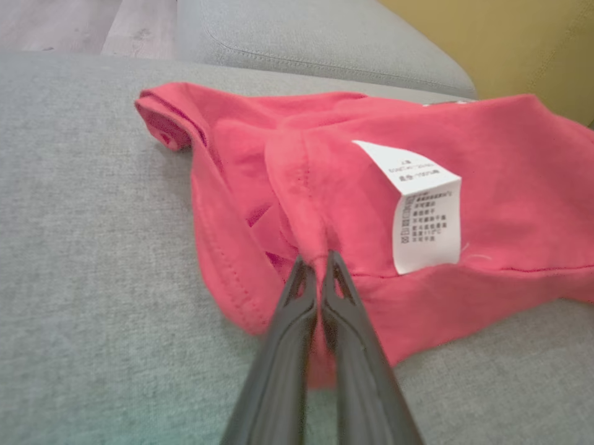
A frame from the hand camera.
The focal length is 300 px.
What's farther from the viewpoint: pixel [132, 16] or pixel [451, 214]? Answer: pixel [132, 16]
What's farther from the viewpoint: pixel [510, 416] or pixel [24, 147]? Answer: pixel [24, 147]
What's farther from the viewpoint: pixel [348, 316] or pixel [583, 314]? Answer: pixel [583, 314]
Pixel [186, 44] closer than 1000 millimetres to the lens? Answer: yes
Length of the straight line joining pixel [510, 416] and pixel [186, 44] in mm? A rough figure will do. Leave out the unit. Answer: 623
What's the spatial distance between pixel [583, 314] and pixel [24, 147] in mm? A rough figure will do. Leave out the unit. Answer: 305
